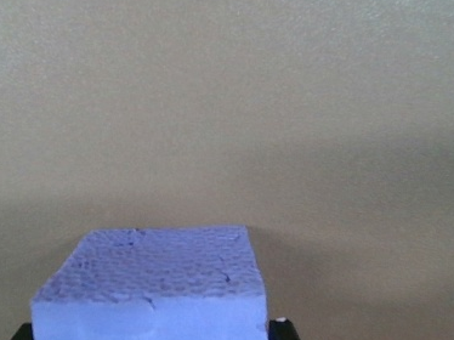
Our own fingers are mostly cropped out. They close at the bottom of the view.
Fingertips to the purple block: how far?
(1) 5.0 centimeters
(2) 10.0 centimeters
1

